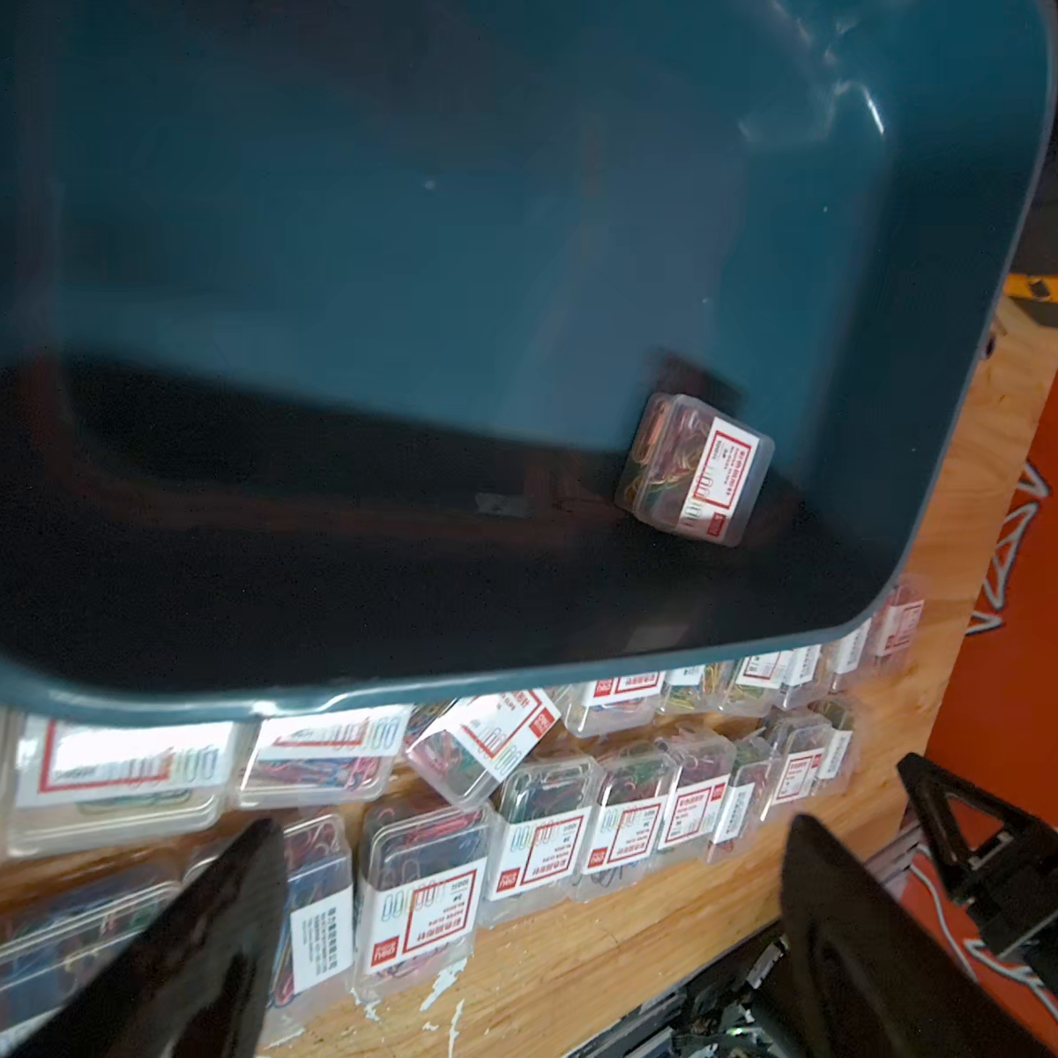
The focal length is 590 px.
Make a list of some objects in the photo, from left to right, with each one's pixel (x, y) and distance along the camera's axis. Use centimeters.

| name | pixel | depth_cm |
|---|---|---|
| clear plastic box | [70, 787] | 15.3 |
| clear plastic box | [313, 964] | 21.0 |
| clear plastic box | [346, 756] | 19.6 |
| clear plastic box | [423, 864] | 23.1 |
| clear plastic box | [464, 748] | 22.3 |
| clear plastic box | [544, 809] | 26.1 |
| clear plastic box | [609, 705] | 26.6 |
| clear plastic box | [638, 781] | 30.0 |
| clear plastic box | [692, 470] | 24.6 |
| clear plastic box | [692, 689] | 29.8 |
| clear plastic box | [704, 760] | 33.0 |
| clear plastic box | [751, 778] | 36.1 |
| clear plastic box | [754, 688] | 33.3 |
| clear plastic box | [800, 742] | 39.2 |
| clear plastic box | [805, 679] | 36.4 |
| clear plastic box | [835, 774] | 44.5 |
| clear plastic box | [896, 624] | 41.8 |

